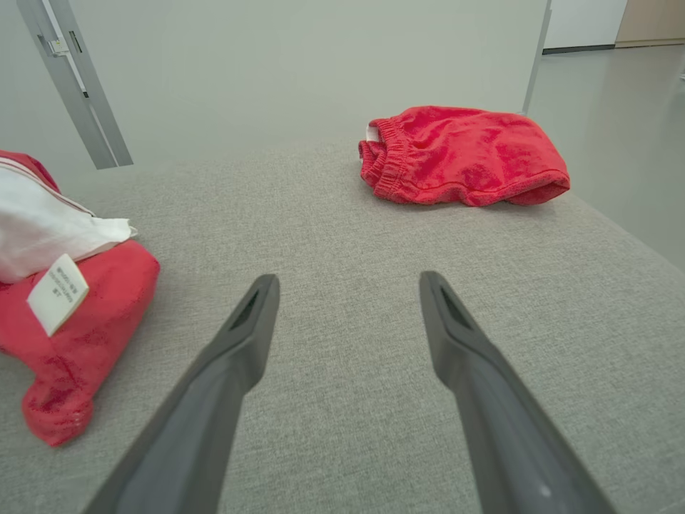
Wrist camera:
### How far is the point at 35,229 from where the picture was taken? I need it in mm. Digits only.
185

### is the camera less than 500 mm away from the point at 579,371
yes

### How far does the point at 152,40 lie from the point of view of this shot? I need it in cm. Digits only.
62.8

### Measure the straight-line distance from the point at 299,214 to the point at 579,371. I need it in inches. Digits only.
9.0

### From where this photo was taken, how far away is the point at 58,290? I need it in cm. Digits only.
15.9

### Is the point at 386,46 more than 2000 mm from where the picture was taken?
no

